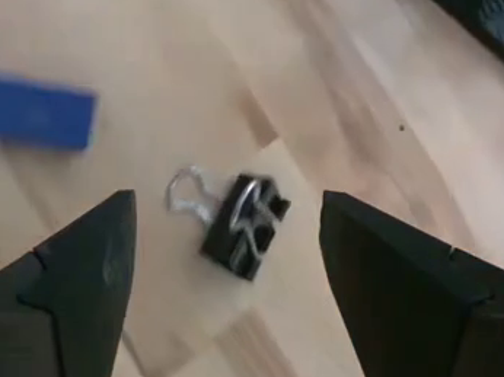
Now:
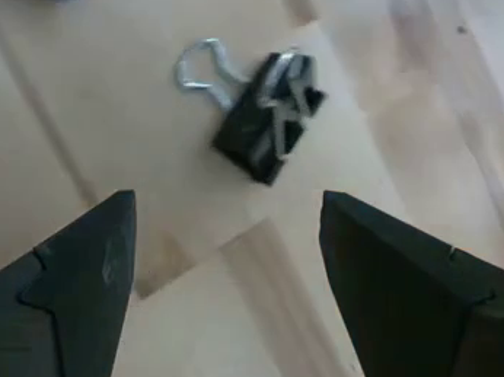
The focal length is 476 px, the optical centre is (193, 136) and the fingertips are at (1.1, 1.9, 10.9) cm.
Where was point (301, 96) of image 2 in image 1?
[266, 210]
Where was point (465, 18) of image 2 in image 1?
[403, 116]
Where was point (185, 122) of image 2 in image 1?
[176, 236]
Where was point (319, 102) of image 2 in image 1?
[285, 208]
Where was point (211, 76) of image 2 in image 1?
[195, 196]
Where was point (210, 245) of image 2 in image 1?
[206, 336]
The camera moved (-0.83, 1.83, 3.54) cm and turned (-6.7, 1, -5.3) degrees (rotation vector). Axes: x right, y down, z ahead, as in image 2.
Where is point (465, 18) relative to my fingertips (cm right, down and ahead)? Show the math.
Same point in image 1: (403, 116)
Lens distortion: small
Corrected for the turn = (403, 116) rotated by (6.7, -1, 5.3) degrees = (399, 79)
Shift in x = 399 - 465 = -66 px
Pixels from centre = 399 - 193 = 206 px
Depth = (focal length * move right - pixels from centre * move ahead) / shift = (476 * (-0.83) - 206 * 3.54) / (-66) = (-395.08 - 729.24) / (-66) = -1124.32 / (-66) = 17.0 cm
Right of the camera = (x - centre x) * depth / focal length = (465 - 193) * 17.0 / 476 = 9.7 cm
Down from the camera = (y - centre y) * depth / focal length = (18 - 136) * 17.0 / 476 = -4.2 cm
Offset = (right, down, depth) - fingertips = (9.7, -4.2, 17.0) - (1.1, 1.9, 10.9) = (8.6, -6.1, 6.1) cm
Between the fingers? no
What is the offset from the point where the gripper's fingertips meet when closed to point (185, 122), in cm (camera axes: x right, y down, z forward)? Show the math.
Same point in image 1: (176, 236)
Lens distortion: small
Corrected for the turn = (176, 236) rotated by (6.7, -1, 5.3) degrees = (162, 177)
Shift in y = 177 - 122 = 55 px
Pixels from centre = 177 - 136 = 41 px
Depth = (focal length * move down - pixels from centre * move ahead) / shift = (476 * 1.83 - 41 * 3.54) / 55 = (871.08 - 145.14) / 55 = 725.94 / 55 = 13.2 cm
Right of the camera = (x - centre x) * depth / focal length = (185 - 193) * 13.2 / 476 = -0.2 cm
Down from the camera = (y - centre y) * depth / focal length = (122 - 136) * 13.2 / 476 = -0.4 cm
Offset = (right, down, depth) - fingertips = (-0.2, -0.4, 13.2) - (1.1, 1.9, 10.9) = (-1.3, -2.3, 2.3) cm
Between the fingers? no
